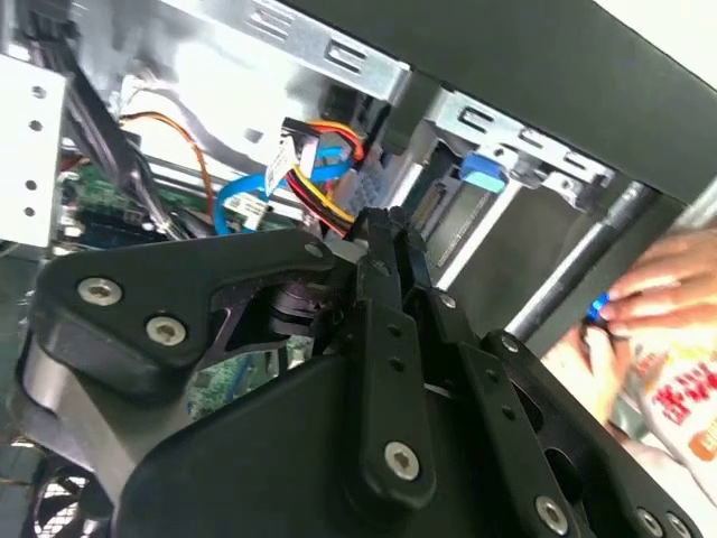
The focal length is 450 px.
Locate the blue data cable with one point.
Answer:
[221, 197]

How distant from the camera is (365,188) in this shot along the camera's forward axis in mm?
213

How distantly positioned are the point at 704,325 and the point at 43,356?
1.593ft

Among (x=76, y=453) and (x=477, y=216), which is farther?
(x=477, y=216)

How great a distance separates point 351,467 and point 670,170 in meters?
0.17

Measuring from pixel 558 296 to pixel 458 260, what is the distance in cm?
4.9

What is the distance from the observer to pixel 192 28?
256mm

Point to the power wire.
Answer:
(319,196)

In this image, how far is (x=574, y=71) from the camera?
13.4cm

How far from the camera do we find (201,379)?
413 mm

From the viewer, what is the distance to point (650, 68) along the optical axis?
138 mm

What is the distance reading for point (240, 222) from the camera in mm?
275

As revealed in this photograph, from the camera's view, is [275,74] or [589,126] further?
[275,74]

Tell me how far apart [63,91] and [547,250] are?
0.20 meters

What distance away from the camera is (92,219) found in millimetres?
293

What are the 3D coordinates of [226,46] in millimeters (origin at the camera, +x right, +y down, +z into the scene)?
(-78, -132, 265)

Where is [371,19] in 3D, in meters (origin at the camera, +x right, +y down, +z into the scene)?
(0.004, -0.065, 0.116)

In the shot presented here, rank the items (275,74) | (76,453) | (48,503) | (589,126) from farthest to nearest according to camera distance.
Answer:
(48,503) > (275,74) > (589,126) > (76,453)

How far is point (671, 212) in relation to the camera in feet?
0.58
